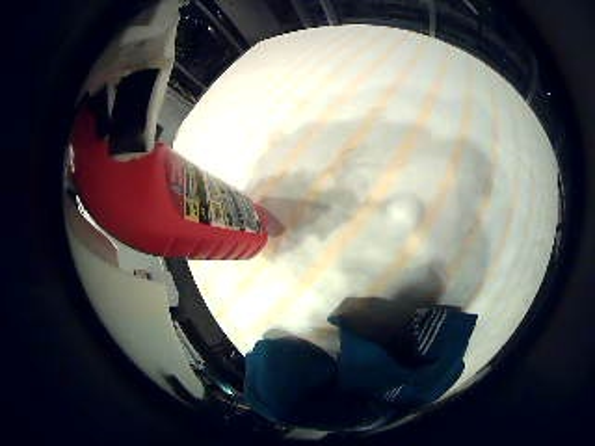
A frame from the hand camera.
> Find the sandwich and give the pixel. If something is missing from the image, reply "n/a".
n/a
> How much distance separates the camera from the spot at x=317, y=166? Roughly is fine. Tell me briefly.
Around 191 mm.
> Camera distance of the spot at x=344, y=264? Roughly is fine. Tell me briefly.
I'd say 141 mm.
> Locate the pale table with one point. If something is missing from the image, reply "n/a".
x=409, y=149
